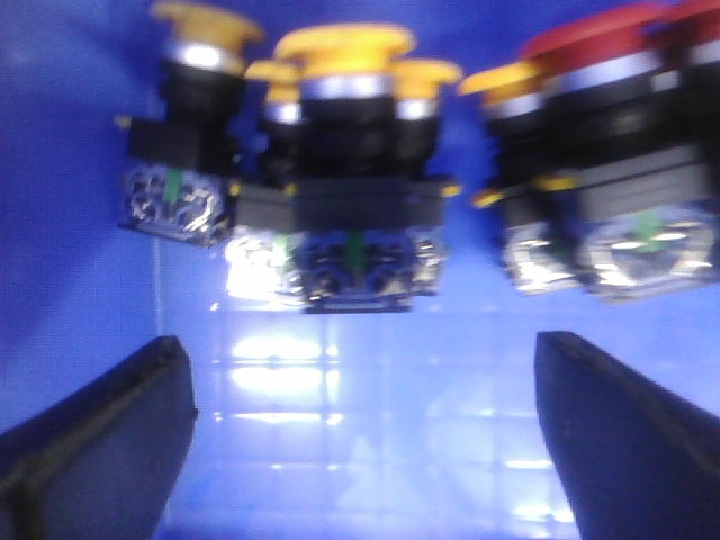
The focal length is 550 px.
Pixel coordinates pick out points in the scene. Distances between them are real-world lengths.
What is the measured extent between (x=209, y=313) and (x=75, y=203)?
0.232 ft

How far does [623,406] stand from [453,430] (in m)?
0.147

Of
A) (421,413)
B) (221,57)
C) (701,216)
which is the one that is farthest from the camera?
(421,413)

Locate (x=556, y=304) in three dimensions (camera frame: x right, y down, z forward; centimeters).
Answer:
(7.5, 2.3, 21.2)

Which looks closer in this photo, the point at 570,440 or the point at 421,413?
the point at 570,440

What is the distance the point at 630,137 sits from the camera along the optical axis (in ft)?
0.493

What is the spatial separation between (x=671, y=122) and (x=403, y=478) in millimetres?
161

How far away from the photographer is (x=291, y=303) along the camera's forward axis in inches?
7.39

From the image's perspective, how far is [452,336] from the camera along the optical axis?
0.710 feet

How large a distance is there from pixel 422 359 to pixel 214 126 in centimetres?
11.7

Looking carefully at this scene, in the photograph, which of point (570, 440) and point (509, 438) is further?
point (509, 438)

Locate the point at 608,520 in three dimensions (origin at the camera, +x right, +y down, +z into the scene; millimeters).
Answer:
(38, 43, 86)

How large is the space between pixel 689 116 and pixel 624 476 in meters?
0.112

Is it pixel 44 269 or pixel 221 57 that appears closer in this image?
pixel 44 269

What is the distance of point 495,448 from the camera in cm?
22.0

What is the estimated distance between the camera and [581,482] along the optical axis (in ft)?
0.310

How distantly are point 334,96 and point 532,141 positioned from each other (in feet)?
0.218

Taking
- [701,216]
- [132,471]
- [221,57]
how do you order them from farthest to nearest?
[221,57] → [701,216] → [132,471]

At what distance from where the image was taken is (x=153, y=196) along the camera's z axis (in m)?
0.185

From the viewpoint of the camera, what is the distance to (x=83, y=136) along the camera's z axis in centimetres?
17.2

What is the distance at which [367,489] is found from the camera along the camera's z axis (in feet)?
0.739

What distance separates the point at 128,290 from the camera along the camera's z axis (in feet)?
0.650

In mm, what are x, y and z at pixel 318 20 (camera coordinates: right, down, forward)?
(-15, -82, 203)
